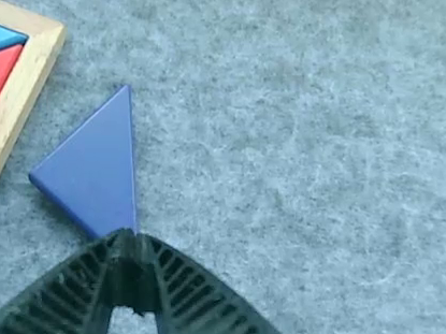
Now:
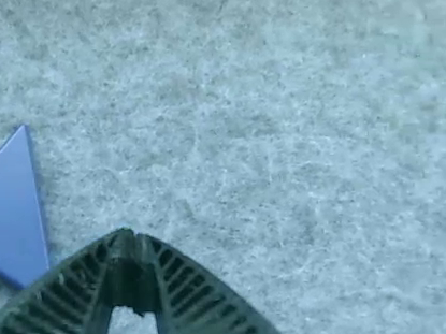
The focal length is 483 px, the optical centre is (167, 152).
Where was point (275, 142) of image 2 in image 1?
[374, 146]
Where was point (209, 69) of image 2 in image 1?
[317, 59]
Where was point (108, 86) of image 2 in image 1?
[212, 59]
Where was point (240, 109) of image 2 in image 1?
[343, 105]
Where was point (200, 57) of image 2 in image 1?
[309, 45]
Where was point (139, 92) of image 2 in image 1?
[242, 71]
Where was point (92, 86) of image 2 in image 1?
[197, 56]
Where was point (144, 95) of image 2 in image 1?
[248, 74]
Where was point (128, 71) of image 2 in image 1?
[234, 47]
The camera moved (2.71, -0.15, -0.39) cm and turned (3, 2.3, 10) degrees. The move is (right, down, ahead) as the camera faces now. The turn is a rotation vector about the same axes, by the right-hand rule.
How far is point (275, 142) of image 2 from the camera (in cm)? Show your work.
Same point in image 1: (374, 146)
Lens distortion: small
Without the rotation = (374, 146) rotated by (-3, -2.3, -10) degrees = (349, 137)
Shift in x = 349 - 275 = 74 px
Pixels from centre = 349 - 167 = 182 px
Depth = (focal length × move right - pixels from centre × move ahead) / shift = (483 × 2.71 - 182 × (-0.39)) / 74 = (1308.93 - (-70.98)) / 74 = 1379.91 / 74 = 18.6 cm
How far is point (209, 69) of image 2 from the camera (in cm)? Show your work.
Same point in image 1: (317, 59)
Lens distortion: small
Without the rotation = (317, 59) rotated by (-3, -2.3, -10) degrees = (279, 63)
Shift in x = 279 - 209 = 70 px
Pixels from centre = 279 - 167 = 112 px
Depth = (focal length × move right - pixels from centre × move ahead) / shift = (483 × 2.71 - 112 × (-0.39)) / 70 = (1308.93 - (-43.68)) / 70 = 1352.61 / 70 = 19.3 cm
